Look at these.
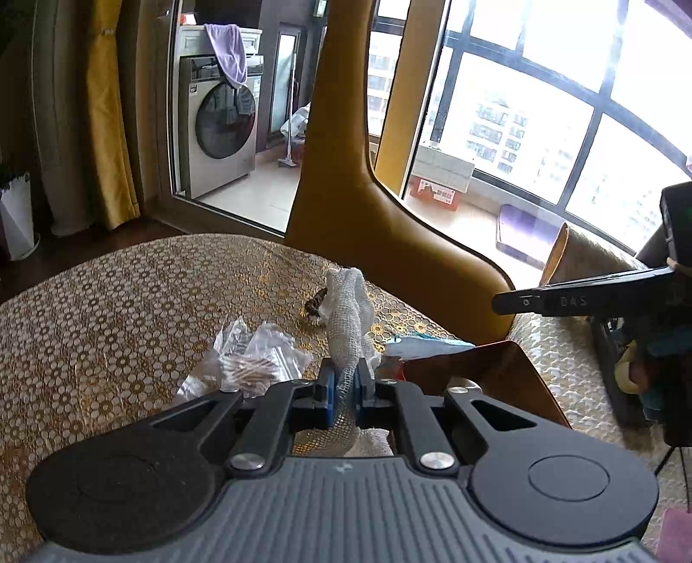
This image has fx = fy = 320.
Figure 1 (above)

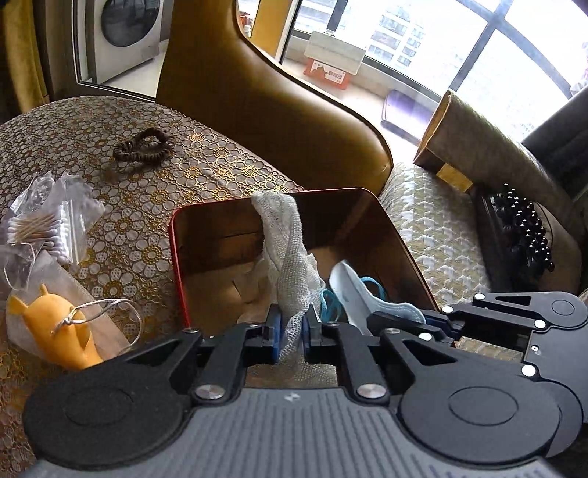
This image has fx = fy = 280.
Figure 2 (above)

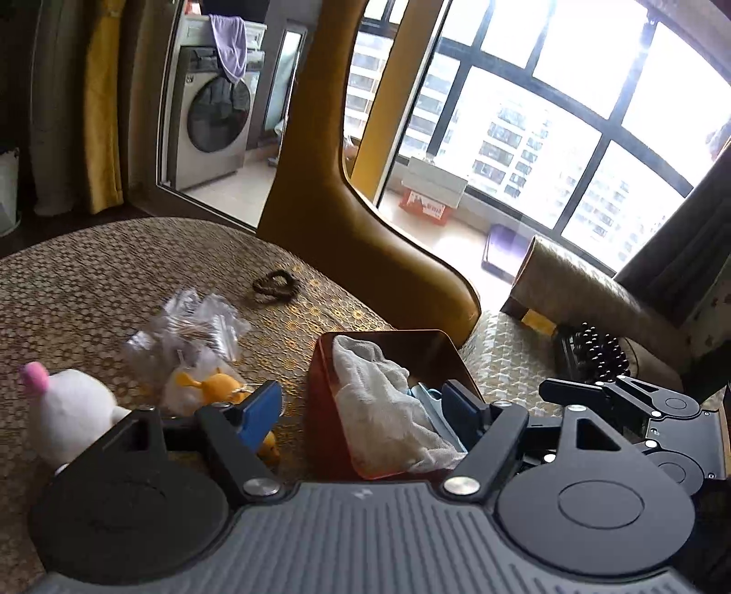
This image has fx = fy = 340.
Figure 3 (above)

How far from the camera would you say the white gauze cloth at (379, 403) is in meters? Roughly 0.307 m from the viewpoint.
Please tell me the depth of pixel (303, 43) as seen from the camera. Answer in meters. It's 1.898 m away.
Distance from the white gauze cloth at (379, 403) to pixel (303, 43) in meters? The distance is about 2.561 m.
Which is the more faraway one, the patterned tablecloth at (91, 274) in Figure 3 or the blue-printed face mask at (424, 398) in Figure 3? The patterned tablecloth, by depth.
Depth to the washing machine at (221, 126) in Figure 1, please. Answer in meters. I'd say 1.524 m.
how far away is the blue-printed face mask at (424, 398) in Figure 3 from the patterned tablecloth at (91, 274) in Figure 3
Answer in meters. It's about 0.504 m.
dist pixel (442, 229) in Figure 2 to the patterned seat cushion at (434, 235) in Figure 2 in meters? Estimated: 0.033 m.
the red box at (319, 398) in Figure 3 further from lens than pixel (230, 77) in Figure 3 nope
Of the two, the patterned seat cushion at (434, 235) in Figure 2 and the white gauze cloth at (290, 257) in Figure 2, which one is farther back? The patterned seat cushion is farther.
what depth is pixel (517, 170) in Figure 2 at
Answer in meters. 0.442 m.
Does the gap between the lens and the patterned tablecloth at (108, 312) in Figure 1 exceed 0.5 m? nope
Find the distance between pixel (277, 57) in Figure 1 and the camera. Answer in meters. It's about 1.738 m away.
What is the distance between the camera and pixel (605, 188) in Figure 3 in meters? 1.837 m, roughly.
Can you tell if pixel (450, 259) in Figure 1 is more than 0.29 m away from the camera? yep
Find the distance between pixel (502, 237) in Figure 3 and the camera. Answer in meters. 2.225 m from the camera.
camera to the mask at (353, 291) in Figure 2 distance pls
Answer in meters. 0.166 m from the camera.
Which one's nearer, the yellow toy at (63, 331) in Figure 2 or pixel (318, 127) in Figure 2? That would be the yellow toy at (63, 331) in Figure 2.
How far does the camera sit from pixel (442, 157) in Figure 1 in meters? It's about 1.914 m away.
